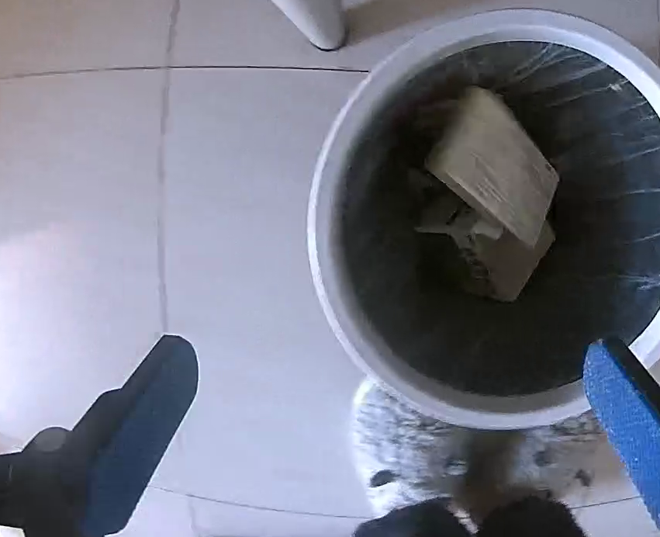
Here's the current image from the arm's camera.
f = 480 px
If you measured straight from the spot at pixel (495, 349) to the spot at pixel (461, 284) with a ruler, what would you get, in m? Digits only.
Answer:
0.094
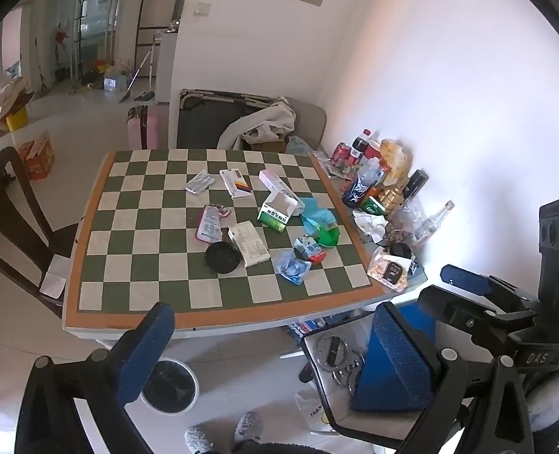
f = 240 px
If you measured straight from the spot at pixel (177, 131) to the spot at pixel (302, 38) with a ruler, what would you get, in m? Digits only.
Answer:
1.005
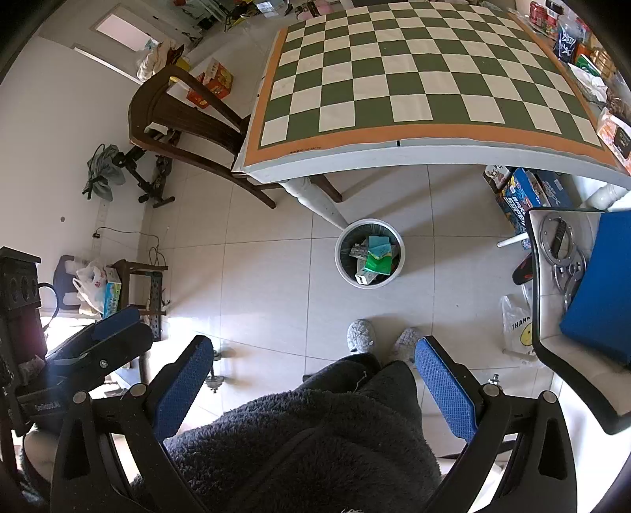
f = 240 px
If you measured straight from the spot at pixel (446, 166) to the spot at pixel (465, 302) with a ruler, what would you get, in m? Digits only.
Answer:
0.628
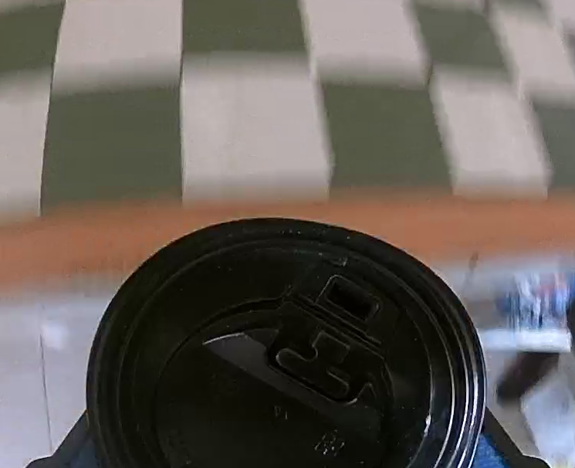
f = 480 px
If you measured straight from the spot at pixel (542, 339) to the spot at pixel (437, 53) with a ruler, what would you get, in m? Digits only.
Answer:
0.615
